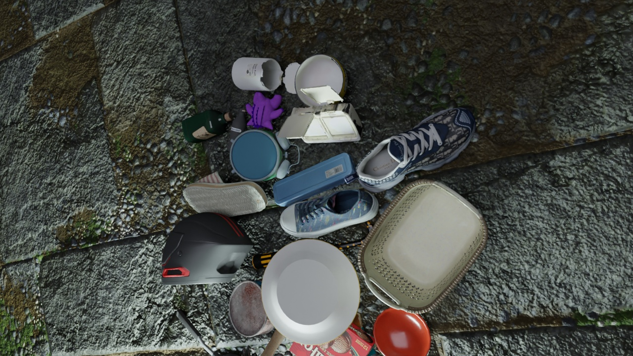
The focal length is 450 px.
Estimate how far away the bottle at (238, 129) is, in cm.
111.4
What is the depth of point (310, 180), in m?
1.020
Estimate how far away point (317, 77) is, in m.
0.965
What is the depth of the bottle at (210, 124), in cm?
113.4
